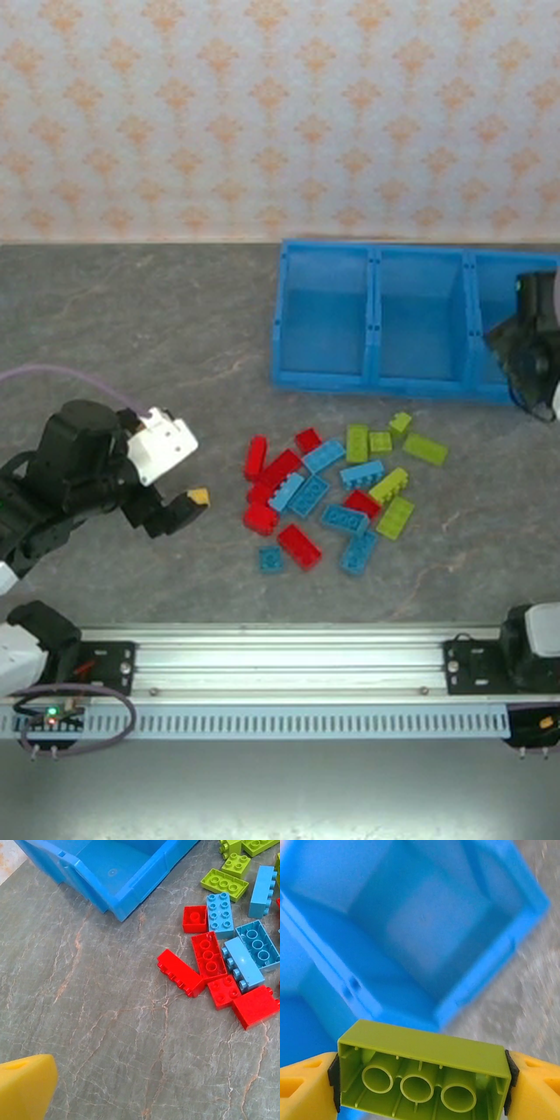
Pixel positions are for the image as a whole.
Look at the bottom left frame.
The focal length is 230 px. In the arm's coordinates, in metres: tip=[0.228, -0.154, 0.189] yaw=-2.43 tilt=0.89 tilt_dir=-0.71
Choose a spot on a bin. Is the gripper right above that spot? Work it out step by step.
Bin: pixel (116, 870)
Where the gripper would land: (201, 1076)
Offset right in the picture: about -0.130 m
Offset up in the picture: about 0.346 m
Picture right, in the arm's axes = (cos(yaw), sin(yaw)) = (cos(-2.43), sin(-2.43)) = (-0.757, -0.653)
Picture up, in the arm's axes = (-sin(yaw), cos(yaw)) = (0.653, -0.757)
Move = offset right * picture right + offset up * picture up = -0.130 * (-0.757, -0.653) + 0.346 * (0.653, -0.757) = (0.324, -0.177) m
Target = tip + move = (0.228, -0.154) + (0.324, -0.177) = (0.552, -0.331) m
Length of the move = sqrt(0.324^2 + (-0.177)^2) = 0.369 m
Lined up (within 0.02 m)? 0.369 >= 0.02, so no
